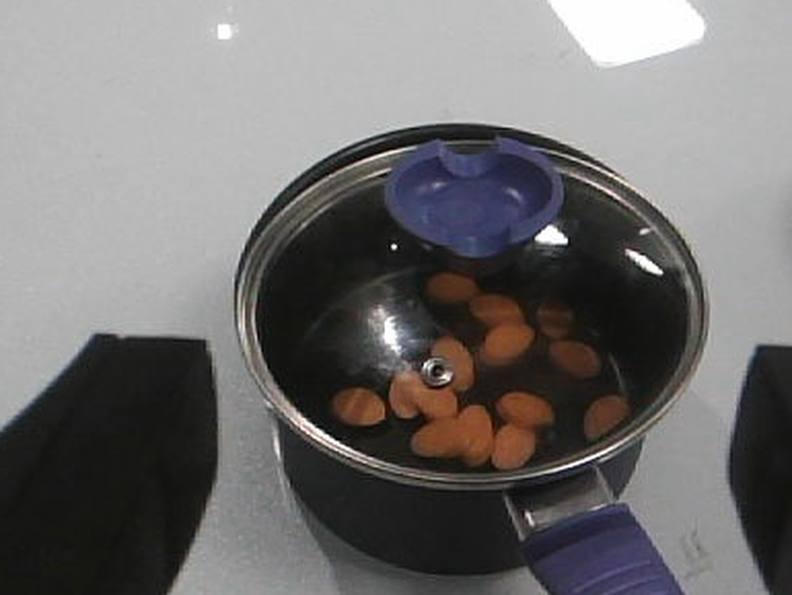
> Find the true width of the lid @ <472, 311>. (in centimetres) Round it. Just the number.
17
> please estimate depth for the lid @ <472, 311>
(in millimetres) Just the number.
391
